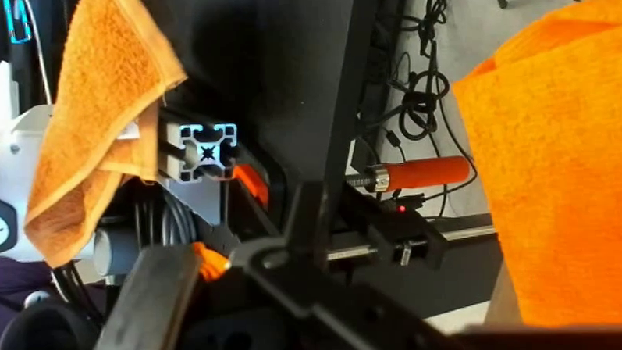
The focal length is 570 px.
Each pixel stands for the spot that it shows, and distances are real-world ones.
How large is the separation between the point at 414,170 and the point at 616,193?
29.7 centimetres

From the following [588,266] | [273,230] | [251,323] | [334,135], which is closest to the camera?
[251,323]

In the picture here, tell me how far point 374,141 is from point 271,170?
57.89 inches

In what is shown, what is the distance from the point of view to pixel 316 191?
153 millimetres

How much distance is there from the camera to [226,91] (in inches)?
19.41

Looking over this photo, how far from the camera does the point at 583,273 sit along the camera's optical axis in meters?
0.18

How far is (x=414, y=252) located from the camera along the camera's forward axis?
1.207 feet

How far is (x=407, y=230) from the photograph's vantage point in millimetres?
373

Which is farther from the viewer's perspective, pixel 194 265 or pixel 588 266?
pixel 588 266

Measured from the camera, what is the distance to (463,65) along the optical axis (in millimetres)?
1520

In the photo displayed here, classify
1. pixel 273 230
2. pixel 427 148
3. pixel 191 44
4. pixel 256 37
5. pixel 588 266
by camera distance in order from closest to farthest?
pixel 588 266 → pixel 273 230 → pixel 256 37 → pixel 191 44 → pixel 427 148

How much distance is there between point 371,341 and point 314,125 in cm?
27.9

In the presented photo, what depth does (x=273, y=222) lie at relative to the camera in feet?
1.32

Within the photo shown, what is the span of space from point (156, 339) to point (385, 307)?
38 mm

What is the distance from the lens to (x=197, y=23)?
54.2cm

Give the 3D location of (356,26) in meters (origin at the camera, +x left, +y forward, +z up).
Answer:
(-0.026, 0.319, 0.084)

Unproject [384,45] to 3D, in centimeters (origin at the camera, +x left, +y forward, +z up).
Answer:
(-22.8, 174.9, 40.2)

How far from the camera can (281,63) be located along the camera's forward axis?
1.304 feet

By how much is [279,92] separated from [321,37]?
0.229 ft

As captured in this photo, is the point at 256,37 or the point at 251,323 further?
the point at 256,37

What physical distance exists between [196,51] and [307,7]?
0.22m

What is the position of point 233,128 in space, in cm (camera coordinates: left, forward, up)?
(5.7, 44.3, 3.5)
